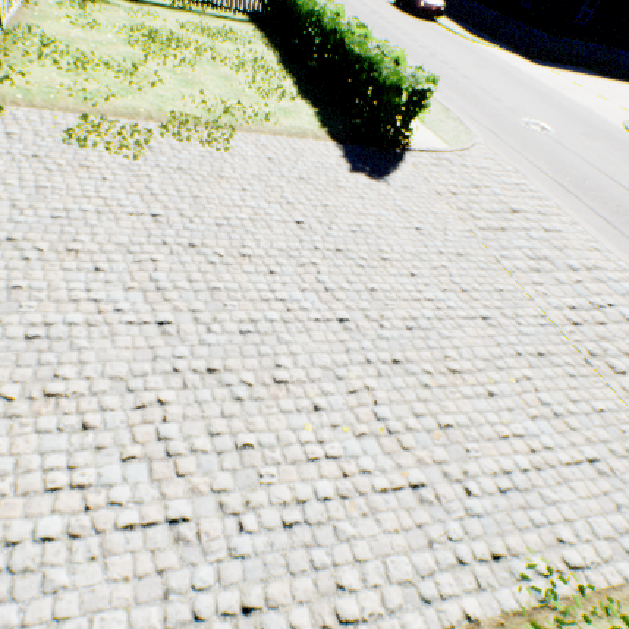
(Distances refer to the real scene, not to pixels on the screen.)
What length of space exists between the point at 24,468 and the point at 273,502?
2.32 m

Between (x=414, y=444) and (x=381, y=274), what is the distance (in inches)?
126

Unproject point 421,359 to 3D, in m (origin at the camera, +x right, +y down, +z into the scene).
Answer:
(1.46, 0.62, 6.61)

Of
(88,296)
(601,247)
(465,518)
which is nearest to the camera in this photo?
(465,518)

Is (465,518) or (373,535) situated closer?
(373,535)

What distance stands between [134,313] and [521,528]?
5.05 m

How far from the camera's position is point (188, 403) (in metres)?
5.12

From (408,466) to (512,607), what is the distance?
1.49 metres

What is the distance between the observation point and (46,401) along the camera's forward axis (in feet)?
15.4

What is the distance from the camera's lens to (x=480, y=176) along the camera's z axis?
1209 centimetres

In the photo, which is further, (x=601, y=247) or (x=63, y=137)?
(x=601, y=247)

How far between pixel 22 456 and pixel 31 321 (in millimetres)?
1782

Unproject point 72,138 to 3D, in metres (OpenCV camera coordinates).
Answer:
(-4.67, -3.39, 8.64)

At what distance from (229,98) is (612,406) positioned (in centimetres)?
1087

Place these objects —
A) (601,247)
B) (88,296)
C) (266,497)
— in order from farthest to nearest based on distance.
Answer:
(601,247) > (88,296) > (266,497)

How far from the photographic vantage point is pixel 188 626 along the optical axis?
368 centimetres

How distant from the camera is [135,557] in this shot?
3.91 meters

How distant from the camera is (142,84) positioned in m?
11.5

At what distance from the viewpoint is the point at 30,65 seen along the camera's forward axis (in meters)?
10.7

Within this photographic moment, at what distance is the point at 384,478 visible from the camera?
5.10m

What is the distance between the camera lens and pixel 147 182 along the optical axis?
819 cm

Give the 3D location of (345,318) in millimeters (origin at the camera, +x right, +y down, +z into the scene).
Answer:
(425, 56, 6835)

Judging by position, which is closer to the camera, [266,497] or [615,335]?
[266,497]
